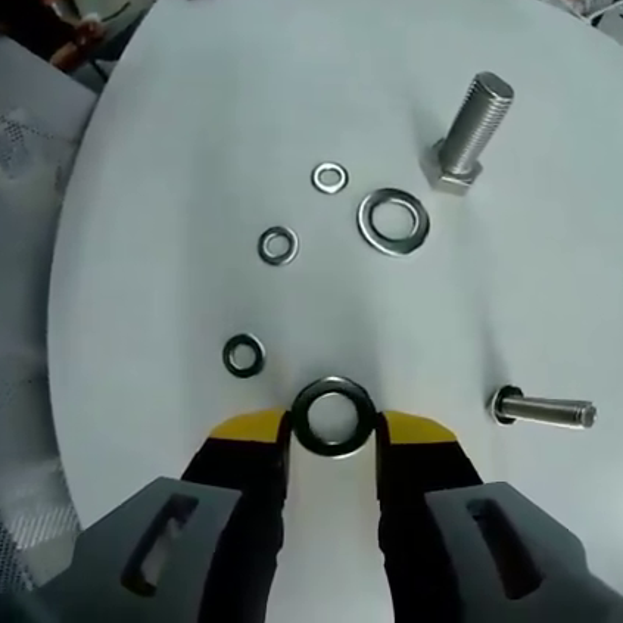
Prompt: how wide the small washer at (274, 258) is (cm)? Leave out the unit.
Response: 1.9

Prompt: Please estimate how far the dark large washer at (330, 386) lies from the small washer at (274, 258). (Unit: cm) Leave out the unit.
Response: 6.2

